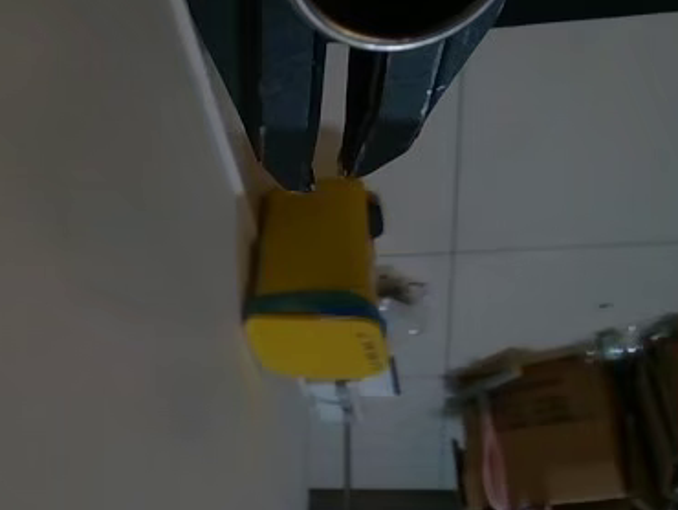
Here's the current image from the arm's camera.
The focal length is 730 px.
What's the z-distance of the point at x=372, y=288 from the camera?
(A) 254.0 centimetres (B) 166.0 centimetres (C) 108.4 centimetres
(C)
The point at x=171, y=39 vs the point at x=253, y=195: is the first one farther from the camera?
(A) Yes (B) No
(B)
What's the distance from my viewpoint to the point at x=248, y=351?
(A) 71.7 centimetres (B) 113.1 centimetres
(B)
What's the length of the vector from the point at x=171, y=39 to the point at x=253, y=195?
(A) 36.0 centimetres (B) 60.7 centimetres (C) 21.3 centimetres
(A)
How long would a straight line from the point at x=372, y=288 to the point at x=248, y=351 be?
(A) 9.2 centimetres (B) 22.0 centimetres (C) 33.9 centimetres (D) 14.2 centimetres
(B)
